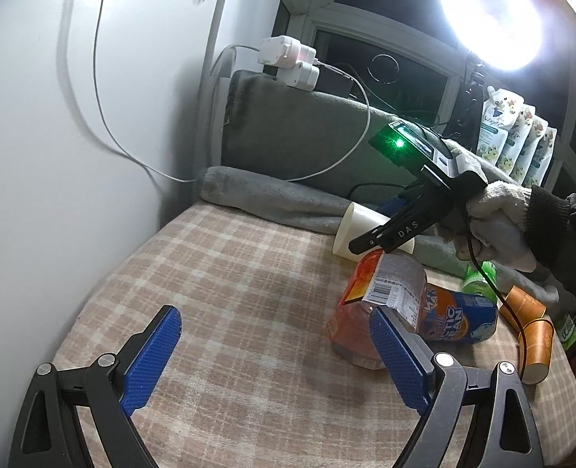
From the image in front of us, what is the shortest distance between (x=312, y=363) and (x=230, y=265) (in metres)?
0.14

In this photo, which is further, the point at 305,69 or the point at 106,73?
the point at 305,69

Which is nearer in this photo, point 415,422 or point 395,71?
point 415,422

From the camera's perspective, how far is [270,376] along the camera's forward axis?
0.575ft

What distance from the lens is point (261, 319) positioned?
0.726 ft

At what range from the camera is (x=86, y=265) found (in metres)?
0.21

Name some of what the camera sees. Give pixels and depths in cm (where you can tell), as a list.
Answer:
- bright lamp (492, 12)
- grey cushion (301, 139): 35.7 cm
- blue can (459, 314): 20.7 cm
- cup (355, 228): 29.2 cm
- orange bottle (353, 324): 18.3 cm

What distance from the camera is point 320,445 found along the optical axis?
132 mm

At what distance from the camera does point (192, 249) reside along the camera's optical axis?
0.28 meters

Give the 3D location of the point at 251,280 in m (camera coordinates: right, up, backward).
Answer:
(-0.038, -0.049, -0.261)

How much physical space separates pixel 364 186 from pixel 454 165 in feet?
0.62

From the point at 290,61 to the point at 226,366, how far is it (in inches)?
14.44

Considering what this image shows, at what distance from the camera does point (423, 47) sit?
0.73 meters

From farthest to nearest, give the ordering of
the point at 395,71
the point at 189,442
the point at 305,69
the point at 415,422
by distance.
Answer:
1. the point at 395,71
2. the point at 305,69
3. the point at 415,422
4. the point at 189,442

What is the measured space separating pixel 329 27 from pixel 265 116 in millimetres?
841

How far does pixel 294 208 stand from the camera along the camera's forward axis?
356 millimetres

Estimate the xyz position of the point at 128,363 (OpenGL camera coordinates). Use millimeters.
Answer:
(-53, -43, -63)

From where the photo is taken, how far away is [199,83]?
0.33 meters
